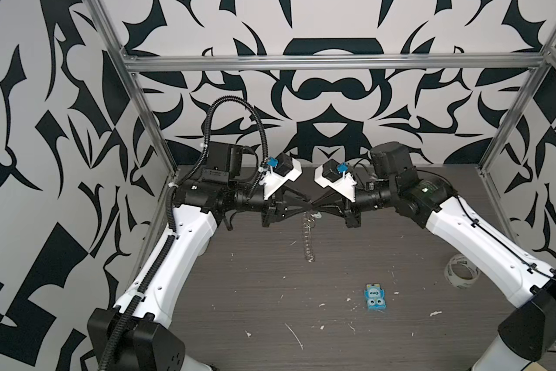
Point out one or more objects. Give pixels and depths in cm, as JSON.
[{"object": "blue owl eraser", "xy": [376, 297], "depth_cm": 89.9}]
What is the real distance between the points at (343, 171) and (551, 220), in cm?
70.8
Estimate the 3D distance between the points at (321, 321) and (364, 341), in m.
0.120
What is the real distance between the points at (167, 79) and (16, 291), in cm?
66.6
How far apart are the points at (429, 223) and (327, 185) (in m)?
0.192
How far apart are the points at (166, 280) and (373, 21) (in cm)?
80.3
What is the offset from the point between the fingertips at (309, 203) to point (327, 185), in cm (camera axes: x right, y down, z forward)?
3.5, -3.3, -8.0
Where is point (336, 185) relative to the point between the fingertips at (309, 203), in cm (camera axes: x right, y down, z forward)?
5.2, -3.4, -8.2
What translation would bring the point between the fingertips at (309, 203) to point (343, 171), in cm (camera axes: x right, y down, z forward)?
6.4, -5.8, -9.0
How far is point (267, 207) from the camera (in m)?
0.612
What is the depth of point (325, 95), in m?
1.053
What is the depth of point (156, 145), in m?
1.159
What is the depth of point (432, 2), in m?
0.838
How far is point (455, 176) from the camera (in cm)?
122.5
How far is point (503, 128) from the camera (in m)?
1.122
